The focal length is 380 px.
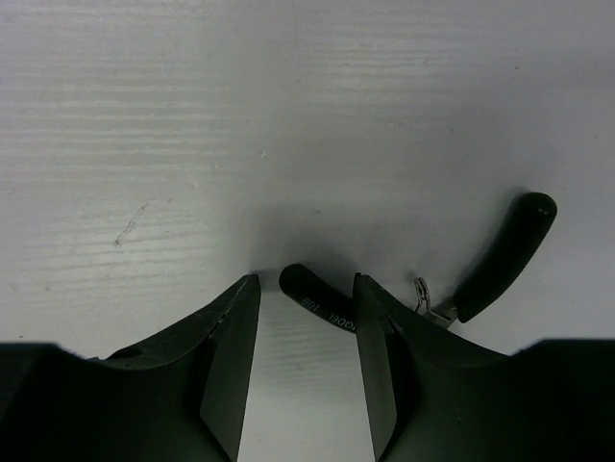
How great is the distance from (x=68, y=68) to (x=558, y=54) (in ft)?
0.513

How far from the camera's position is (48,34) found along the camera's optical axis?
0.111 meters

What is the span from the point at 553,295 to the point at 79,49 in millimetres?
200

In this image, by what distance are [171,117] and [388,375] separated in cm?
10.1

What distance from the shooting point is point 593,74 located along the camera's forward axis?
4.95 inches

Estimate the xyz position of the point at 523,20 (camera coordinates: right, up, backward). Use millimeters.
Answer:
(69, 66, -118)

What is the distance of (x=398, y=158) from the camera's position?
0.437ft

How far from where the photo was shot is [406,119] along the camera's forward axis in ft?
0.420

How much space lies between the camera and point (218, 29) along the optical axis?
11.4cm

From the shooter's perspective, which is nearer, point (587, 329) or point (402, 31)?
point (402, 31)

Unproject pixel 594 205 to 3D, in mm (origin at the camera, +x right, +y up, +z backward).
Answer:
(113, 9, -145)

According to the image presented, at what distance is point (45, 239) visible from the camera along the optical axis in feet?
0.450

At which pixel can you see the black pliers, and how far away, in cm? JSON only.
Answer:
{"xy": [501, 256], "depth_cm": 14.7}

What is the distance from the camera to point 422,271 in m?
0.153

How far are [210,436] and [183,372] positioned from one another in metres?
0.026

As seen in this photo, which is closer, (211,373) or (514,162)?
(211,373)

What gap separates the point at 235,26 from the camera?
0.114m

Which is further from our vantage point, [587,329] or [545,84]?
[587,329]
